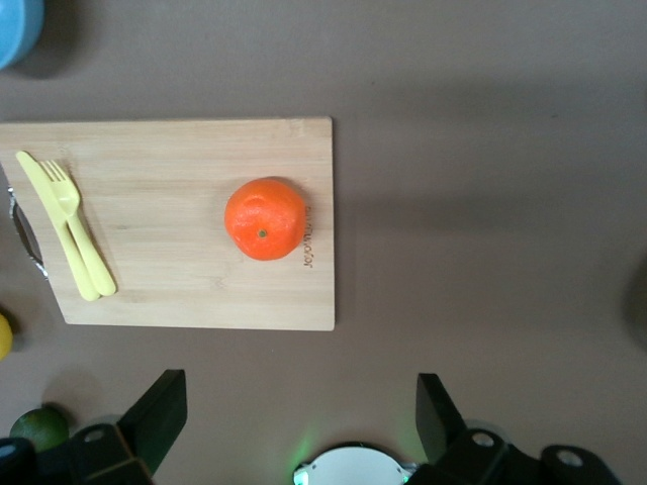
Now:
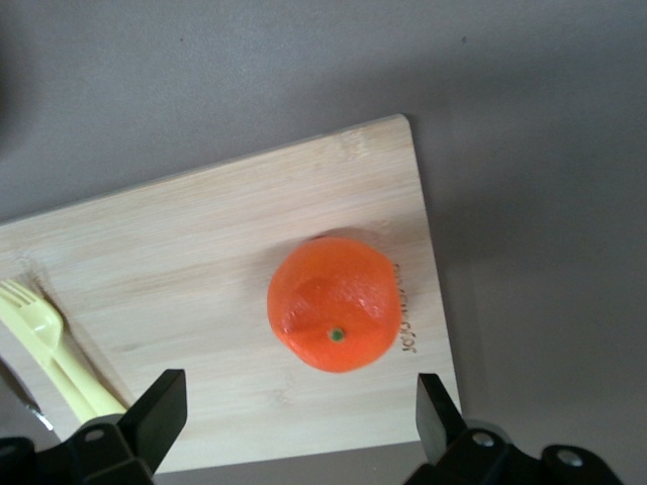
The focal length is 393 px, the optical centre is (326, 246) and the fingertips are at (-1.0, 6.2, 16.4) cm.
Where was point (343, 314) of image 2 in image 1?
[268, 222]
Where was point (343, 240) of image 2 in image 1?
[278, 183]
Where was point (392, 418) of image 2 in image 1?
[289, 311]
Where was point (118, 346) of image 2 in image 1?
[114, 224]
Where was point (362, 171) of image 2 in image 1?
[299, 144]
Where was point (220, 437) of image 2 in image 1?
[171, 304]
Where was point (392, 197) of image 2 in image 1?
[314, 165]
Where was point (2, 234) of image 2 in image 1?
[52, 129]
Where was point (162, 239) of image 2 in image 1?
[164, 158]
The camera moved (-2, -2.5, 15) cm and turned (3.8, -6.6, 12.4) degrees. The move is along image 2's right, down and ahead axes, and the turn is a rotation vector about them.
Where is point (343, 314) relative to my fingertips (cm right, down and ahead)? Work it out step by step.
Match in image 1: (268, 222)
Lens distortion: small
With the camera's turn undone = (268, 222) rotated by (-3.8, 6.6, -12.4) degrees = (312, 256)
Disparity in y = 256 - 314 = -58 px
Pixels from centre = 256 - 246 = 10 px
Depth = (focal length * move down - pixels from centre * move ahead) / disparity = (393 * (-2.5) - 10 * 15) / (-58) = (-982.5 - 150) / (-58) = -1132.5 / (-58) = 19.5 cm
Right of the camera = (x - centre x) * depth / focal length = (343 - 326) * 19.5 / 393 = 0.8 cm
Down from the camera = (y - centre y) * depth / focal length = (314 - 246) * 19.5 / 393 = 3.4 cm
From the fingertips = (right, down, depth) - fingertips = (0.8, 3.4, 19.5) - (-1.0, 6.2, 16.4) = (1.8, -2.8, 3.1) cm
Would the fingertips close on that exact spot? no
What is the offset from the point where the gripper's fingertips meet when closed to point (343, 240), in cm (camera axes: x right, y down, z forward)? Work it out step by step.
Match in image 1: (278, 183)
Lens distortion: small
With the camera's turn undone = (278, 183) rotated by (-3.8, 6.6, -12.4) degrees = (314, 216)
Disparity in x = 314 - 343 = -29 px
Pixels from centre = 314 - 326 = -12 px
Depth = (focal length * move right - pixels from centre * move ahead) / disparity = (393 * (-2) - (-12) * 15) / (-29) = (-786 - (-180)) / (-29) = -606 / (-29) = 20.9 cm
Right of the camera = (x - centre x) * depth / focal length = (343 - 326) * 20.9 / 393 = 0.9 cm
Down from the camera = (y - centre y) * depth / focal length = (240 - 246) * 20.9 / 393 = -0.3 cm
From the fingertips = (right, down, depth) - fingertips = (0.9, -0.3, 20.9) - (-1.0, 6.2, 16.4) = (1.9, -6.5, 4.5) cm
Would the fingertips close on that exact spot? no
